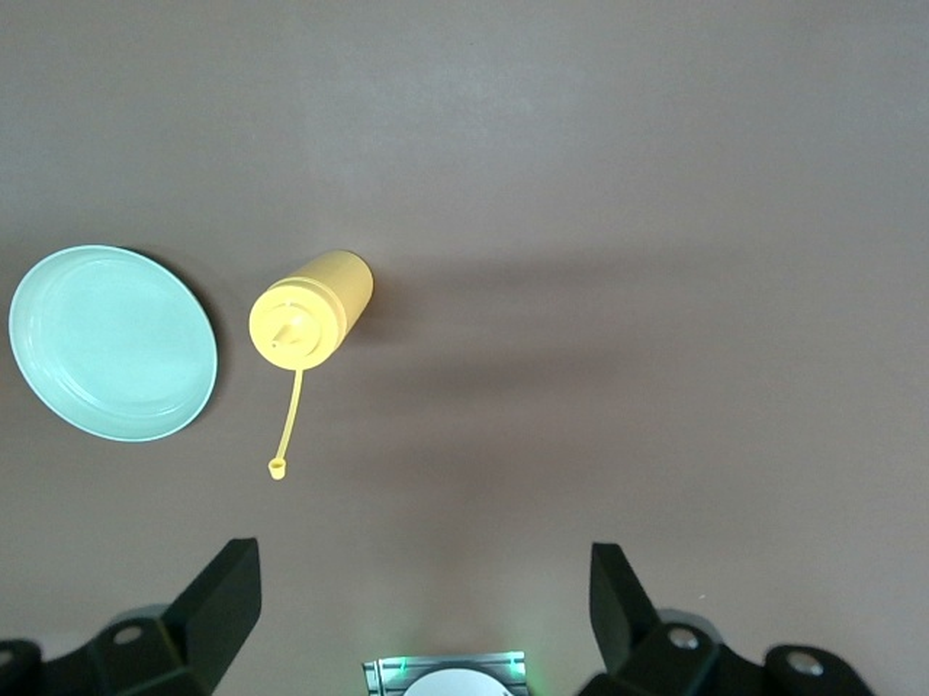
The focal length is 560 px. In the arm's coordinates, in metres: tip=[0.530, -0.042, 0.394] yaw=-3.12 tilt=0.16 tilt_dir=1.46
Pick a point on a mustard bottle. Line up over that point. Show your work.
Mustard bottle: at (311, 313)
Spot straight below the gripper: (460, 298)
Offset right in the picture ≈ -0.097 m
Offset up in the picture ≈ 0.023 m, after correcting for the viewing angle (in raw pixels, the point is below the landing spot)
Picture right, in the arm's axes = (cos(yaw), sin(yaw)) = (cos(-3.12), sin(-3.12)) = (-1.000, -0.022)
Picture up, in the arm's axes = (-sin(yaw), cos(yaw)) = (0.022, -1.000)
Move = offset right × picture right + offset up × picture up = -0.097 × (-1.000, -0.022) + 0.023 × (0.022, -1.000) = (0.098, -0.021) m
Goal = tip + move = (0.530, -0.042) + (0.098, -0.021) = (0.628, -0.063) m
Length of the move = √(0.098² + (-0.021)²) = 0.100 m
Lined up before moving (within 0.02 m)? 0.100 ≥ 0.02, so no
